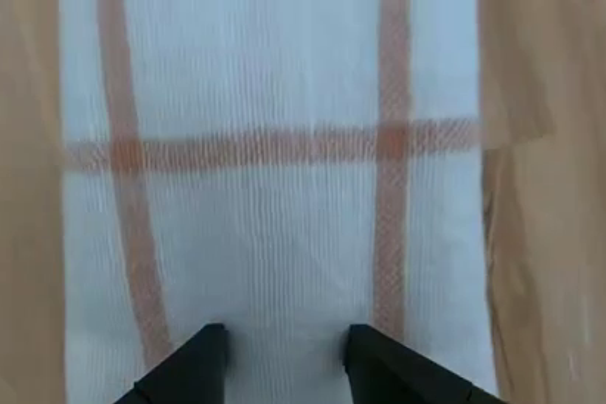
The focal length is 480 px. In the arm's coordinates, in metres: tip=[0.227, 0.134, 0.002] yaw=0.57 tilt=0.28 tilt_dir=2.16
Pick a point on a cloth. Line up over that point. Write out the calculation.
Cloth: pixel (277, 280)
Where the gripper would land: (287, 339)
Offset right in the image ≈ -0.002 m
Offset up in the image ≈ 0.015 m
Image right, in the arm's axes = (cos(yaw), sin(yaw)) = (cos(0.57), sin(0.57)) = (0.842, 0.540)
Image up, in the arm's axes = (-sin(yaw), cos(yaw)) = (-0.540, 0.842)
Move = offset right × image right + offset up × image up = -0.002 × (0.842, 0.540) + 0.015 × (-0.540, 0.842) = (-0.010, 0.012) m
Target = tip + move = (0.227, 0.134) + (-0.010, 0.012) = (0.217, 0.146) m
Length of the move = √((-0.010)² + 0.012²) = 0.016 m
Lined up to begin with (within 0.02 m)? 0.016 < 0.02, so yes
